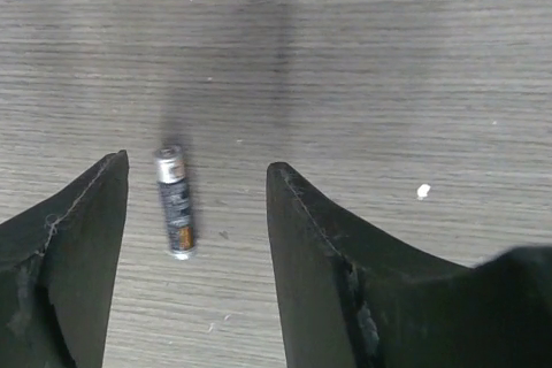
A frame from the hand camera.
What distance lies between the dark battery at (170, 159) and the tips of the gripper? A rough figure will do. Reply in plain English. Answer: Around 21 millimeters to the dark battery at (170, 159).
